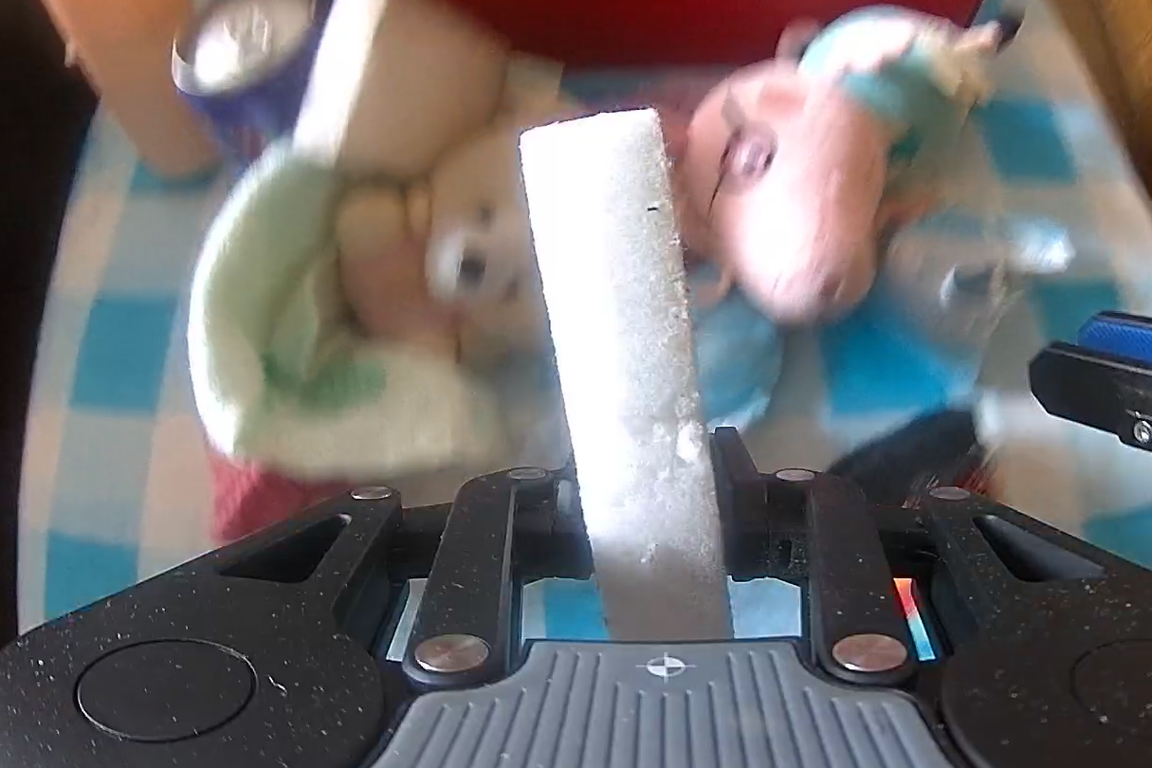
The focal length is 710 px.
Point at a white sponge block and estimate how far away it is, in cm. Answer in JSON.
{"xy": [615, 333], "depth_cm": 9.8}
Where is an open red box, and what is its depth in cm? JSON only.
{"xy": [686, 20], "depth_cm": 31.3}
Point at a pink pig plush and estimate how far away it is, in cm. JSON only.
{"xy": [800, 210], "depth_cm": 22.8}
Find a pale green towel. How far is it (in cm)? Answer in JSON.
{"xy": [288, 361], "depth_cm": 20.9}
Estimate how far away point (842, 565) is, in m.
0.076
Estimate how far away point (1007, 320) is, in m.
0.294
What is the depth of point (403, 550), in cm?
8.7
